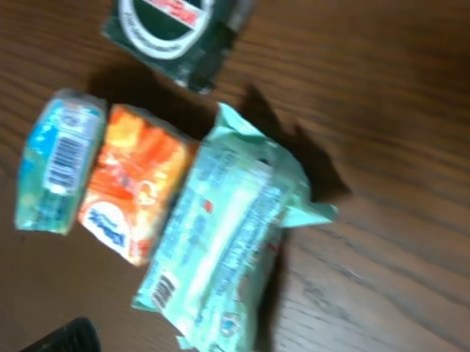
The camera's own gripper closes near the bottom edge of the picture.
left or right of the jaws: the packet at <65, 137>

left

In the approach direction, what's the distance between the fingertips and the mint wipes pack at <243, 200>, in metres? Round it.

0.08

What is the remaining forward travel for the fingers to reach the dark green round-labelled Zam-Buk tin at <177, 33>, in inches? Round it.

5

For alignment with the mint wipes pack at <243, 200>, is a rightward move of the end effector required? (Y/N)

N

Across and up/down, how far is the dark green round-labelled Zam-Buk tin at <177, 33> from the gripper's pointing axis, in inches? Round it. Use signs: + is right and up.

[-2, 3]

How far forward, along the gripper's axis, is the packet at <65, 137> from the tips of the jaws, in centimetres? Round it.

11

